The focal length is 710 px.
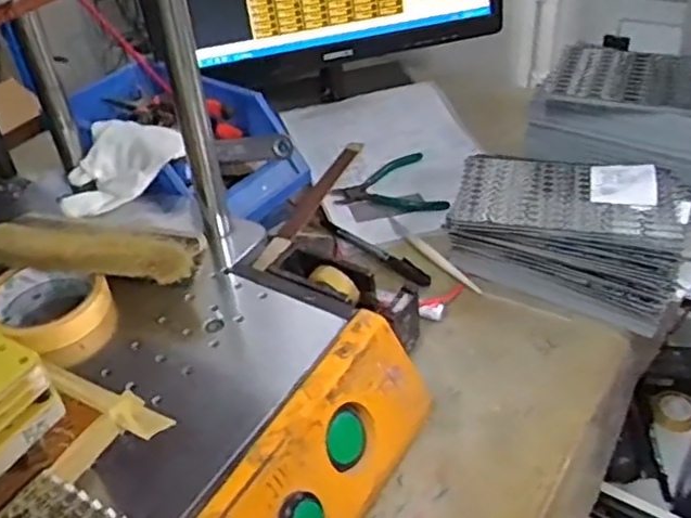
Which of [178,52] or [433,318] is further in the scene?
[433,318]

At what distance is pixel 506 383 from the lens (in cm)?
58.7

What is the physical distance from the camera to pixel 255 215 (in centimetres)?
74.5

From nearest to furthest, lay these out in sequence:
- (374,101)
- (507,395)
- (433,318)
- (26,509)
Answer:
1. (26,509)
2. (507,395)
3. (433,318)
4. (374,101)

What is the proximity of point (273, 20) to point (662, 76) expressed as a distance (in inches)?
17.23

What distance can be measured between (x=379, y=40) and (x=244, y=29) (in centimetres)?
17.4

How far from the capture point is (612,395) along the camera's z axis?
59.8cm

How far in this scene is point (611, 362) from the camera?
23.91 inches

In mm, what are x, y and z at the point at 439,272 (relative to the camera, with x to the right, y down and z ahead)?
(92, 13, 693)

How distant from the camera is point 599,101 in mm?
687

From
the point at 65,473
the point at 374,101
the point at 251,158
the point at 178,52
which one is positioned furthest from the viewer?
the point at 374,101

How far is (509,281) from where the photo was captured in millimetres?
663

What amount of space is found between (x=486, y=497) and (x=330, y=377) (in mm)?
145

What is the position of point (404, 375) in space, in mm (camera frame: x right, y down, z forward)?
(44, 88, 539)

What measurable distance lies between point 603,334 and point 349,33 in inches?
19.18

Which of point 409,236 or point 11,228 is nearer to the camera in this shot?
point 11,228

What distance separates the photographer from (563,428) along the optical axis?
1.818 ft

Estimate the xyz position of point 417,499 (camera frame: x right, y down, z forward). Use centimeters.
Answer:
(5.2, 17.4, 51.5)

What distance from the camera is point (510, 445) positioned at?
0.544 metres

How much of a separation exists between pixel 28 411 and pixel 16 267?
0.622 feet

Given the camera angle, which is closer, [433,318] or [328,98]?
[433,318]

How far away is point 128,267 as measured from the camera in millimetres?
540

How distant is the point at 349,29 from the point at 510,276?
39.2cm
